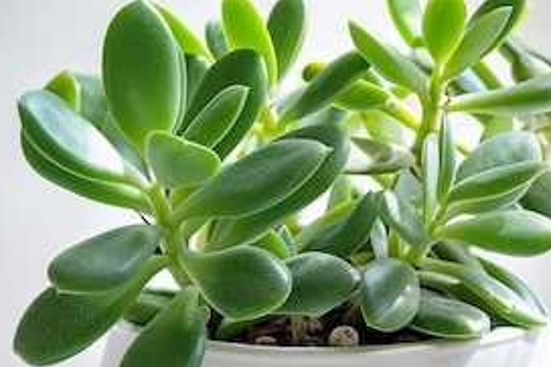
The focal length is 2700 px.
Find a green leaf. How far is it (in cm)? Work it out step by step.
Position in the image: (142, 71)
Edges: (136, 1), (142, 151)
Span in the image = √((142 − 136)² + (151 − 1)²) = 150 px
True span ≈ 3.8 cm
Distance = focal length × true span ÷ span in the image = 2700 × 3.8 ÷ 150 = 68.4 cm
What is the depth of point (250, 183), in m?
0.666
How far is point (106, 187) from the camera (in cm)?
68.2
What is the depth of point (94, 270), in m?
0.660
